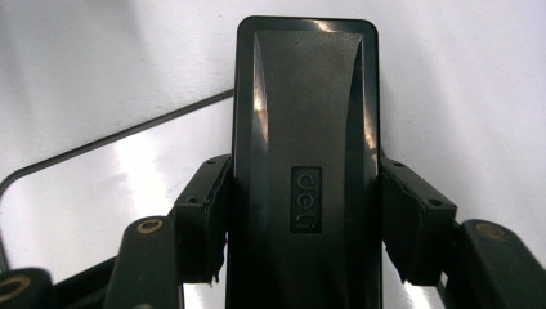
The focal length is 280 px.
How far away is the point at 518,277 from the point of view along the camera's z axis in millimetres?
48

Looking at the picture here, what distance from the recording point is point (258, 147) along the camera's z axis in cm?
8.1

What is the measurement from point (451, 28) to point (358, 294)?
130mm

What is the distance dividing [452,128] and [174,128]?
0.125 meters

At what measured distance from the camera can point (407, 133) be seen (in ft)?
0.415

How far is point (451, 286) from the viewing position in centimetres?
6.2

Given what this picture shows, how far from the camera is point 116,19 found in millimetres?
129

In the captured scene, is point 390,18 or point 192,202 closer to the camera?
point 192,202

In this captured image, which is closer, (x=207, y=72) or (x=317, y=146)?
(x=317, y=146)

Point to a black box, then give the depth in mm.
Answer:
(307,148), 81 mm

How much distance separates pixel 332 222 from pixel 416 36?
0.347 ft

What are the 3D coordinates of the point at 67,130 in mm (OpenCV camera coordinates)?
(-90, -10, 122)

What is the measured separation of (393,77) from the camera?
0.424ft

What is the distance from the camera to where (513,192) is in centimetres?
12.5

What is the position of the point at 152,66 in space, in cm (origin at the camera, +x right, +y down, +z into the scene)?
(-5.4, -4.0, 12.7)

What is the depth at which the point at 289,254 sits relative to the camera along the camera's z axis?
77 mm

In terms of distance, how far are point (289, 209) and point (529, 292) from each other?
0.165ft

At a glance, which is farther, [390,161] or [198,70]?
[198,70]
